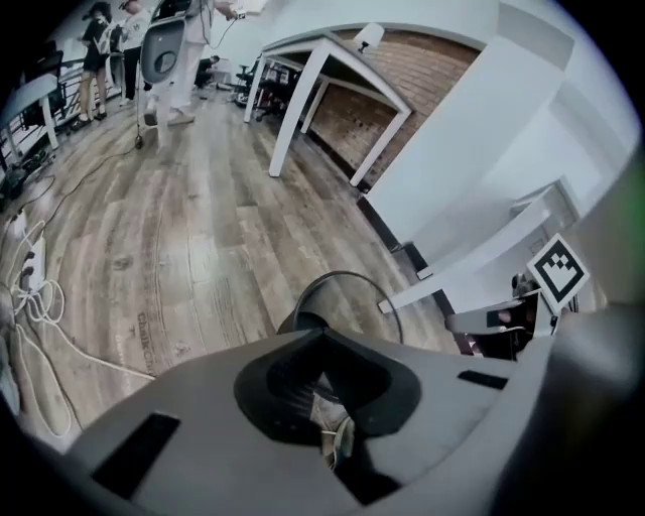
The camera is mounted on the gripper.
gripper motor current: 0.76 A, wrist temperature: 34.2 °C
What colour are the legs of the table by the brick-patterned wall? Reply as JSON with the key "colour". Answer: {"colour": "white"}
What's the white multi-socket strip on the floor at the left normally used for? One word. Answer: Power
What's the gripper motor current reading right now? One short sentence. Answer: The gripper motor current is 0.76 A.
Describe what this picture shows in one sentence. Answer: A fisheye view of a room with a wood-look floor, white furniture, cables on the left and a few people standing in the background, with grey robot or gripper hardware in the foreground.
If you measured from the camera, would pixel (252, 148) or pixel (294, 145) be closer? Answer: pixel (252, 148)
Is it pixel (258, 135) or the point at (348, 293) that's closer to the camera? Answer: the point at (348, 293)
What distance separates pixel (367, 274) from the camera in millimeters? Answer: 712 mm
